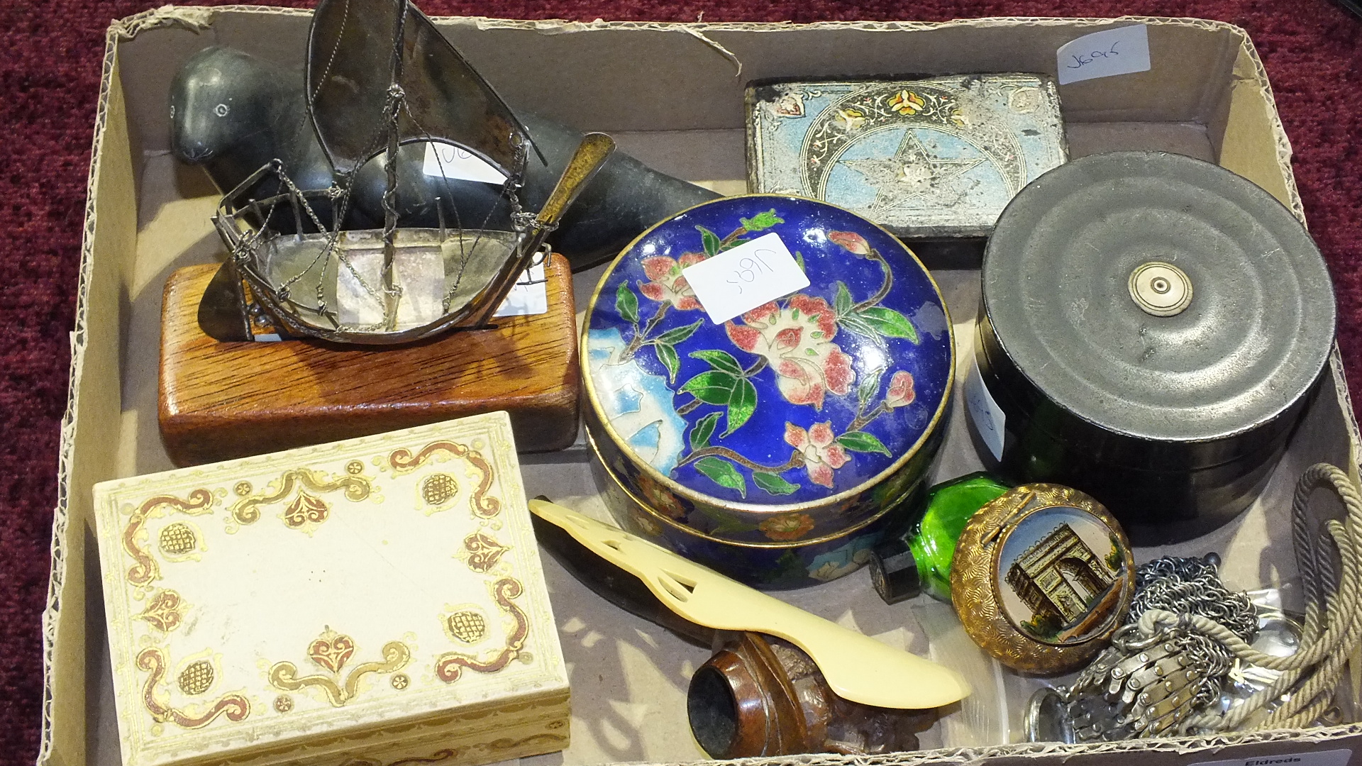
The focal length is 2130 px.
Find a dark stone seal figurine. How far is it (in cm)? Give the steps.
Position in the image: (281, 128)
Endpoints: (170, 108), (710, 198)
Size in the image = sqrt((710 - 170)^2 + (198 - 108)^2) = 547 px
True size ≈ 17.5 cm
Distance from the camera = focal length * true size / size in the image = 2130 * 17.5 / 547 = 68.1 cm
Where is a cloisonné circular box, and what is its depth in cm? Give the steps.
Position in the image: (770, 375)
Endpoints: (587, 386), (953, 364)
Size in the image = sqrt((953 - 587)^2 + (386 - 364)^2) = 367 px
True size ≈ 10.9 cm
Distance from the camera = focal length * true size / size in the image = 2130 * 10.9 / 367 = 63.3 cm
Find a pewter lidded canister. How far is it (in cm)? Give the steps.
Position in the image: (1148, 337)
Endpoints: (1148, 541), (1151, 154)
Size in the image = sqrt((1151 - 1148)^2 + (541 - 154)^2) = 387 px
True size ≈ 11.5 cm
Distance from the camera = focal length * true size / size in the image = 2130 * 11.5 / 387 = 63.3 cm
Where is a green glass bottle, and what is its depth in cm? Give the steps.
Position in the image: (931, 539)
Endpoints: (882, 597), (985, 472)
Size in the image = sqrt((985 - 882)^2 + (597 - 472)^2) = 162 px
True size ≈ 5.0 cm
Distance from the camera = focal length * true size / size in the image = 2130 * 5.0 / 162 = 65.7 cm
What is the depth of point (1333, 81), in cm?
81.0
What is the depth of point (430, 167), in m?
0.68
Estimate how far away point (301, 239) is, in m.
0.66
